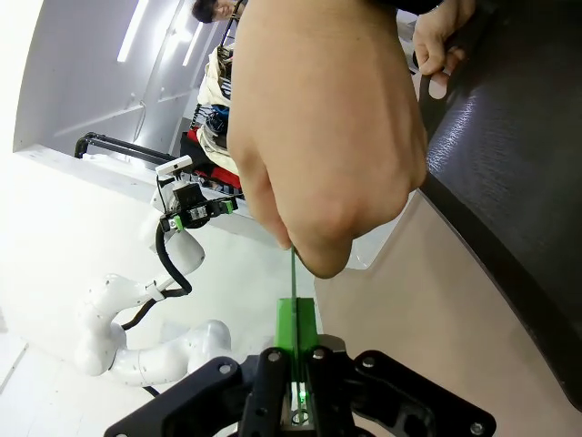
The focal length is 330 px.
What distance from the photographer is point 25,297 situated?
1.979 meters

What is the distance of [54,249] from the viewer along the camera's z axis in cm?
179.9

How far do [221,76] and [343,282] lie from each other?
4.507ft

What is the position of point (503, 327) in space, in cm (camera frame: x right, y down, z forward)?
(22.1, 10.5, 28.1)

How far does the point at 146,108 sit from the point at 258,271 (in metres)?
3.184

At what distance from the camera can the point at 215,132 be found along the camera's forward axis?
176.1 centimetres

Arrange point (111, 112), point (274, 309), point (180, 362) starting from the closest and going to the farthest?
point (180, 362) → point (274, 309) → point (111, 112)

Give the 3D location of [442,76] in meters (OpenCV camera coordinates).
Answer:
(0.171, -0.171, 0.319)

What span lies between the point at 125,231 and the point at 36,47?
130.3cm

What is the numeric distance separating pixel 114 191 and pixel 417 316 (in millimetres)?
1748

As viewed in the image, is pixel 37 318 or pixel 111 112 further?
pixel 111 112

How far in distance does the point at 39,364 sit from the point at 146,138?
3.325 m

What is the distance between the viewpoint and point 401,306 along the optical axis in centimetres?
47.4

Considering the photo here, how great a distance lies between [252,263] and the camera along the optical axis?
189.5 cm

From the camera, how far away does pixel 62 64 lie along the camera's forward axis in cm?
166.3

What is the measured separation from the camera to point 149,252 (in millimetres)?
1830

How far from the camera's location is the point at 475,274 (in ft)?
1.148

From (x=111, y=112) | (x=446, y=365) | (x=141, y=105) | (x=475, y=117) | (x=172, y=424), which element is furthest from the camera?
(x=141, y=105)

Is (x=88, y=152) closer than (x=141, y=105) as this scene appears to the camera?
Yes

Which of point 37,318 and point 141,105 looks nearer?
point 37,318

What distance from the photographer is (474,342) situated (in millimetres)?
312

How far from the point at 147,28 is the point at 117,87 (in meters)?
0.723

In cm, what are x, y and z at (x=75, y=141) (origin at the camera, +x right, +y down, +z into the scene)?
(-187.5, -73.5, 235.0)
